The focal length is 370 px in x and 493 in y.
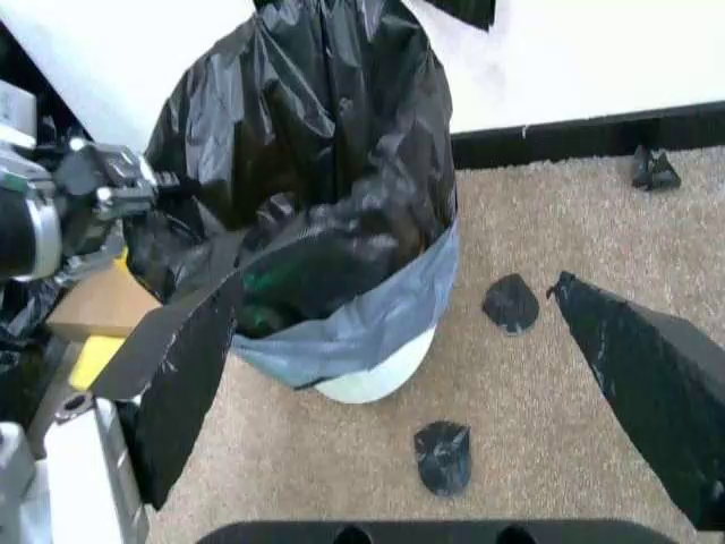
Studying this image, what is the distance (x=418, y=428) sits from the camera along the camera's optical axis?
0.431 meters

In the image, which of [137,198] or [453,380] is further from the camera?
[453,380]

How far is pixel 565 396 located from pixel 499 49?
326 mm

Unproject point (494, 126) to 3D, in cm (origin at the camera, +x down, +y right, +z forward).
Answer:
(-16.4, 19.8, 53.4)

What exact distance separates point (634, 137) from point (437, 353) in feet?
1.154

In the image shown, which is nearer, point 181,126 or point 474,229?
point 181,126

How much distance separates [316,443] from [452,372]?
0.588ft

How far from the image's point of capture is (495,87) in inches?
19.64

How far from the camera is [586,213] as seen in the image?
490 millimetres

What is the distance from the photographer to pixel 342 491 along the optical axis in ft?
1.376

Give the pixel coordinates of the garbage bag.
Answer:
[329,147]

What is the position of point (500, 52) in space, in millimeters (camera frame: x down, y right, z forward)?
(-215, 182, 469)

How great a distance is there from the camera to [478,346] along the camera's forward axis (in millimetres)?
455

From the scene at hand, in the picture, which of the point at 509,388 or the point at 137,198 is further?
the point at 509,388

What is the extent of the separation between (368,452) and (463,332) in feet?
0.533

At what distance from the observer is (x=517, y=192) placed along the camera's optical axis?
53.4 centimetres

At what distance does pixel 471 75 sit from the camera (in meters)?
0.495

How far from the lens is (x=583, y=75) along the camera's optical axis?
0.463m
